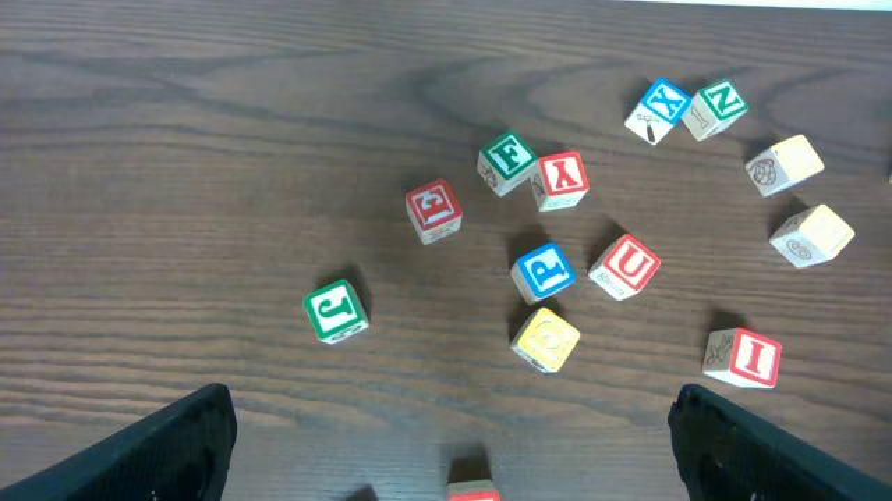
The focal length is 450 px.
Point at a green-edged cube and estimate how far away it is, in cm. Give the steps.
Position in the image: (339, 319)
Opposite edges: (323, 289), (348, 337)
Apparent size = √((348 − 323)² + (337 − 289)²) = 54 px
Actual size ≈ 3.5 cm
Distance from the camera = focal length × actual size ÷ apparent size = 450 × 3.5 ÷ 54 = 29.2 cm
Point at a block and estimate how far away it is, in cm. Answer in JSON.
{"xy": [742, 361], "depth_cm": 28.4}
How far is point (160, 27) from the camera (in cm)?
37.0
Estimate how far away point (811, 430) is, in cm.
30.4
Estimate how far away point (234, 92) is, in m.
0.356
